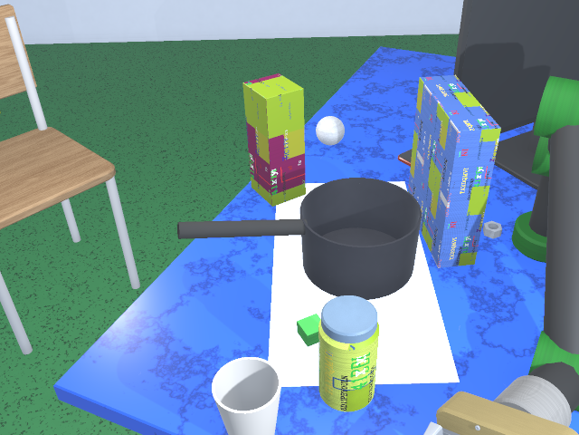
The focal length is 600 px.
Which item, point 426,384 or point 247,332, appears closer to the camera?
point 426,384

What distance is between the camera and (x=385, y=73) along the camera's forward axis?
1.468 meters

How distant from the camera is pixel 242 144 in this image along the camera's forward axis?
2.806 meters

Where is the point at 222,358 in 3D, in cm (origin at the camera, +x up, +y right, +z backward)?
(-17.5, -8.4, -74.6)

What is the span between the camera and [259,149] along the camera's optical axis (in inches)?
38.52

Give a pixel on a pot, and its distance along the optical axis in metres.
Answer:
[346,223], 0.943 metres

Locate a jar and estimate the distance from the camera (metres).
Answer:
(347,352), 0.611 metres

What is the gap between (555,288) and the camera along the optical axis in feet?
2.137

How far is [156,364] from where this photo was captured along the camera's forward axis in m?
0.742

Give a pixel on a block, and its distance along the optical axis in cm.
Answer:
[308,329], 75.3 cm

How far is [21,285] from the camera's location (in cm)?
204.7

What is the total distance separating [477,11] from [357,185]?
300 millimetres

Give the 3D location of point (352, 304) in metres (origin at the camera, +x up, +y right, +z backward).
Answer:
(-0.093, 0.067, -0.633)

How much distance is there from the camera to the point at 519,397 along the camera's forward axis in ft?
1.870

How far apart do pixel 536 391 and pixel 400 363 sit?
18.4 cm

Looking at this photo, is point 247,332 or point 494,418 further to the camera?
point 247,332

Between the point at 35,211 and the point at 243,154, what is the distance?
123.1cm

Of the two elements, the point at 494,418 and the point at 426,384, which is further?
the point at 426,384

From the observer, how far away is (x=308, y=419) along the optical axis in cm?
66.9

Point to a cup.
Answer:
(248, 393)

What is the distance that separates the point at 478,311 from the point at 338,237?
242 millimetres
